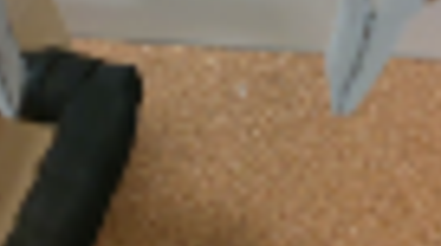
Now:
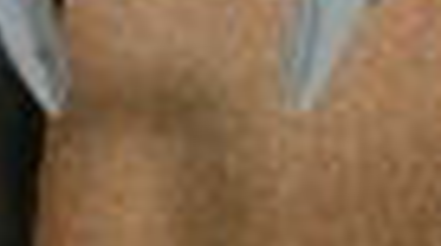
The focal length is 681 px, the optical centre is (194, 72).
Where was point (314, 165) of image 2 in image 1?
out of view
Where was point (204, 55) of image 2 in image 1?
[263, 208]
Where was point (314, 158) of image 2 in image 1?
out of view
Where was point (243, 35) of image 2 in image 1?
[304, 198]
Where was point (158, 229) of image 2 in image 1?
out of view
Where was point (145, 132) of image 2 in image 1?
out of view
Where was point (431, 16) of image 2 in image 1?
out of view
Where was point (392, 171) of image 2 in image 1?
out of view
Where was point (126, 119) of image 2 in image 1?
out of view
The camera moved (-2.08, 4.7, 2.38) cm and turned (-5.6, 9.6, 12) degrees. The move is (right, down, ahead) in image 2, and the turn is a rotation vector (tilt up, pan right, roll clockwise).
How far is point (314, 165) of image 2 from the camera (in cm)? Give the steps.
In image 1: out of view, so can't triangulate
Estimated depth ≈ 33.3 cm
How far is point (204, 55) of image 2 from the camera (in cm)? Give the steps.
In image 1: (263, 208)
Lens distortion: small
Corrected for the turn = (263, 208) rotated by (5.6, -9.6, -12) degrees = (169, 135)
Disparity in y = 135 − 55 = 80 px
Pixels from centre = 135 − 72 = 63 px
Depth = (focal length × move down − pixels from centre × move ahead) ÷ disparity = (681 × 4.7 − 63 × 2.38) ÷ 80 = (3200.7 − 149.94) ÷ 80 = 3050.76 ÷ 80 = 38.1 cm
